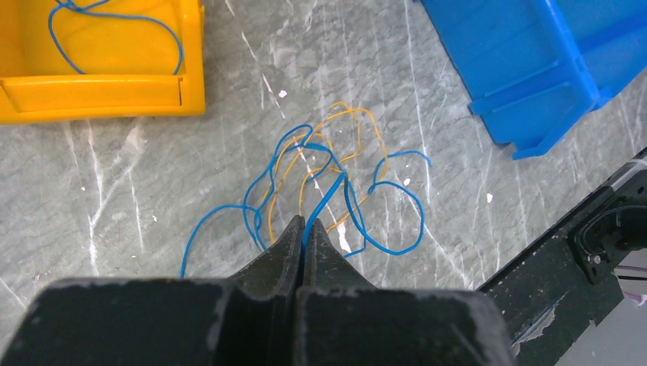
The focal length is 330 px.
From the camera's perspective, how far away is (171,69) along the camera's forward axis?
0.823 feet

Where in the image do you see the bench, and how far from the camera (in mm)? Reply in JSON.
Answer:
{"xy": [114, 191], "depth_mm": 232}

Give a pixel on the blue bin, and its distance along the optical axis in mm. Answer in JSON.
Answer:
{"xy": [535, 61], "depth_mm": 278}

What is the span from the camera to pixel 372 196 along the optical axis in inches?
12.00

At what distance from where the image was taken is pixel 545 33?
26.2 cm

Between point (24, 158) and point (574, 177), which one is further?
point (574, 177)

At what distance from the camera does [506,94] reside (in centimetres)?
31.2

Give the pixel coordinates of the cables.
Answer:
[333, 189]

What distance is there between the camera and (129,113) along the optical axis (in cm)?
21.5

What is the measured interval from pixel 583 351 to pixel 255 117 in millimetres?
447

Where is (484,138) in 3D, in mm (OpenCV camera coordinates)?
(179, -52, 362)

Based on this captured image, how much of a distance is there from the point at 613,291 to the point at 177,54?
551 mm

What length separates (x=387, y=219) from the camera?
1.010 ft

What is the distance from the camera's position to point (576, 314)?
37.9 cm

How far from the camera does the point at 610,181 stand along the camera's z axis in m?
0.44

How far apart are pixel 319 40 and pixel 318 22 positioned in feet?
0.06

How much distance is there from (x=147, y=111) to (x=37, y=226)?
0.341 feet

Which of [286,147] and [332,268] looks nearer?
[332,268]

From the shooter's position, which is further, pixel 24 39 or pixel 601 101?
pixel 601 101

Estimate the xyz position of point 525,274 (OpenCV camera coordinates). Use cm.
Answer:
(22.4, 9.9, 36.1)
